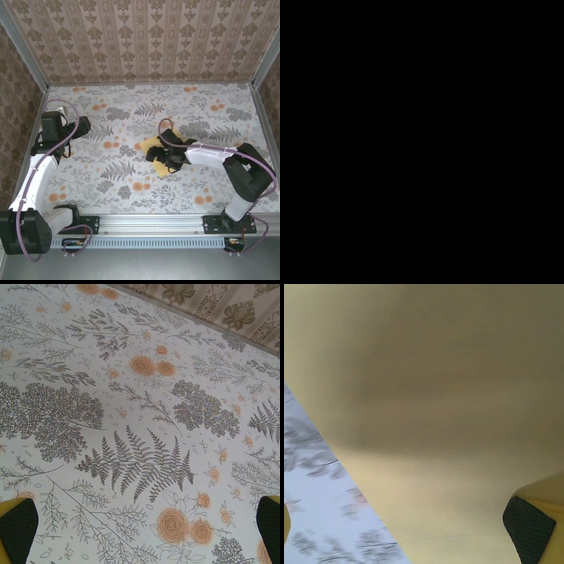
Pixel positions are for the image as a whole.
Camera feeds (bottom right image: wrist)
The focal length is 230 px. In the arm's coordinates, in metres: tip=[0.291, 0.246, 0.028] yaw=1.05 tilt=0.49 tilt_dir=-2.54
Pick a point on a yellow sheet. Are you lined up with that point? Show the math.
Yellow sheet: pixel (444, 401)
Where the gripper would land: (417, 490)
Offset right in the image ≈ 0.012 m
Offset up in the image ≈ 0.044 m
Image right, in the arm's axes = (cos(yaw), sin(yaw)) = (cos(1.05), sin(1.05)) = (0.498, 0.867)
Image up, in the arm's axes = (-sin(yaw), cos(yaw)) = (-0.867, 0.498)
Move = offset right * image right + offset up * image up = 0.012 * (0.498, 0.867) + 0.044 * (-0.867, 0.498) = (-0.032, 0.032) m
New position = tip + move = (0.291, 0.246) + (-0.032, 0.032) = (0.259, 0.278) m
Distance to move = sqrt((-0.032)^2 + 0.032^2) = 0.045 m
Lined up (within 0.02 m)? 0.045 >= 0.02, so no
